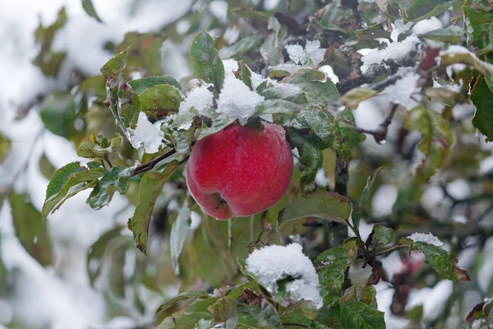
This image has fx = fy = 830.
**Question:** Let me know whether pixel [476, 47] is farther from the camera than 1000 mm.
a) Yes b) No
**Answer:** b

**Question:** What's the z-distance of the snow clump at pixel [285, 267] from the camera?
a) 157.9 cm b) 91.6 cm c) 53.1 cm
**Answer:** c

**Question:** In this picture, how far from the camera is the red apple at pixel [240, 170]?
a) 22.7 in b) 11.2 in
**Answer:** a

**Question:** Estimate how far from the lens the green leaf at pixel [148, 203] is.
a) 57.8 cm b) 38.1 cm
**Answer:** a

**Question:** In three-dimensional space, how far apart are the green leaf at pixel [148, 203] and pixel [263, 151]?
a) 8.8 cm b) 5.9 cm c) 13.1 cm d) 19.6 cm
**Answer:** a

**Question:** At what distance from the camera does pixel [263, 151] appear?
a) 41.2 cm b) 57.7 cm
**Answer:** b

